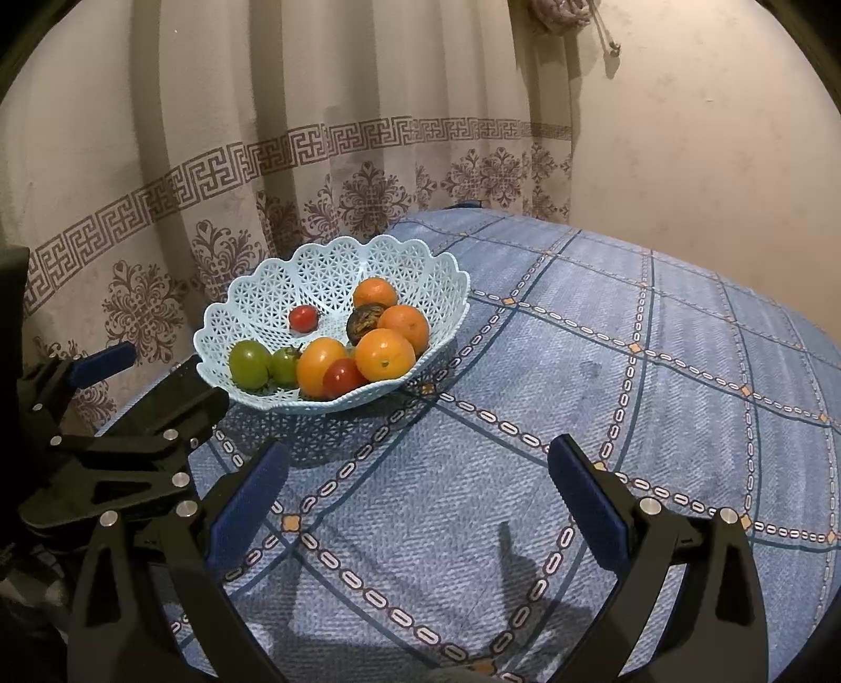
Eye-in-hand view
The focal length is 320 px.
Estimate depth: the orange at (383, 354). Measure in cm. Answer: 18.0 centimeters.
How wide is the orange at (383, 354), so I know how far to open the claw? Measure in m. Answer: 0.033 meters.
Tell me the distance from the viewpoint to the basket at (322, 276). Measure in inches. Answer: 12.3 inches.
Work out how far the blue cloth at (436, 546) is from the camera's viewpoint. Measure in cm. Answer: 14.0 centimeters.
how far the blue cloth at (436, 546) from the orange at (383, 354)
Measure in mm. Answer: 108 millimeters.
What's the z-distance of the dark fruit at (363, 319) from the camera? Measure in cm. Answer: 24.3 centimeters.
